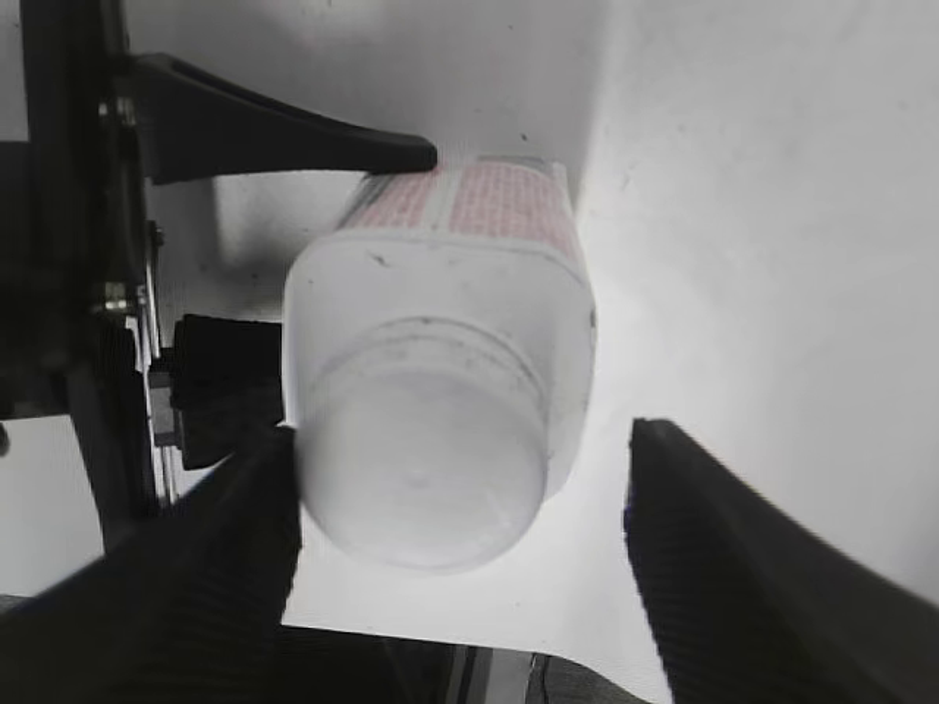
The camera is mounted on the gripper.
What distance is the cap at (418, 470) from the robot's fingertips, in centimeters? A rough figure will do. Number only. 2
